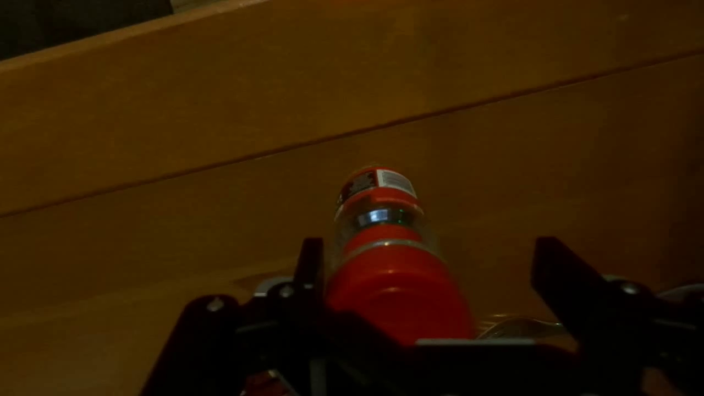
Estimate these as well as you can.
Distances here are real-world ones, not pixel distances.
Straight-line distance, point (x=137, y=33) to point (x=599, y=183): 29.3 cm.
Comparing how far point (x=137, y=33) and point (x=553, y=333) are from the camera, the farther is point (x=553, y=333).
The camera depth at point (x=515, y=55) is 23.1 cm.
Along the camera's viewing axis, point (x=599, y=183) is 25.7 cm out.
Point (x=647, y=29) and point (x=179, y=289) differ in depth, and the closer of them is point (x=647, y=29).
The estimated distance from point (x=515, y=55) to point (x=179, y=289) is 26.7 cm.
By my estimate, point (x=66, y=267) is 28.2 cm from the camera.
